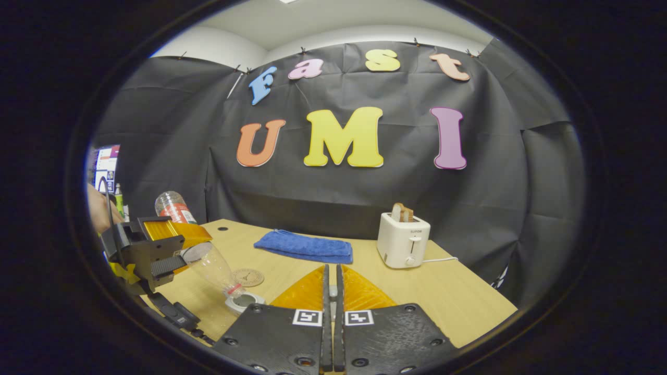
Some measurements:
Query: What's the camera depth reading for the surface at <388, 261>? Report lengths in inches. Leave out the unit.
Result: 17.6
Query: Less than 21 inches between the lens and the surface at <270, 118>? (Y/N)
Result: N
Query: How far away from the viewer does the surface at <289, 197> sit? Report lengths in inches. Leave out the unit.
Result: 29.8
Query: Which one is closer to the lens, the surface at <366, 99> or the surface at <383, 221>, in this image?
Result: surface at <383, 221>
